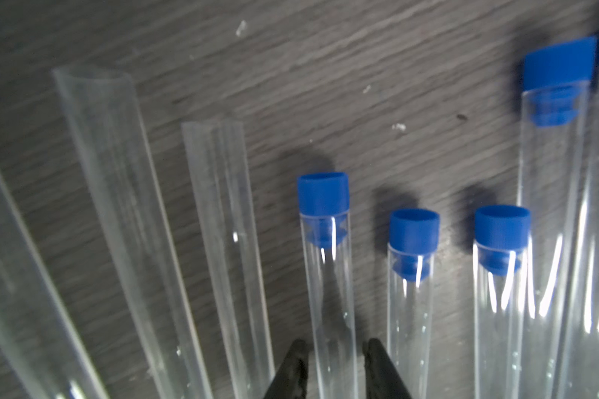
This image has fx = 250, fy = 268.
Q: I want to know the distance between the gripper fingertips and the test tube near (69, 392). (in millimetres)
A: 96 mm
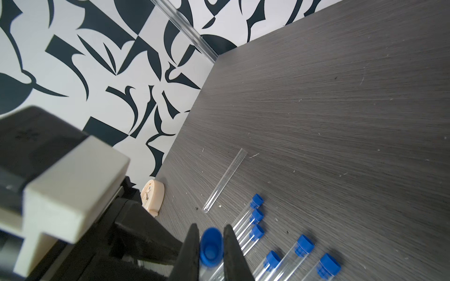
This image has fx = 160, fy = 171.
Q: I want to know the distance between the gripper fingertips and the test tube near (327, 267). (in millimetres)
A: 148 mm
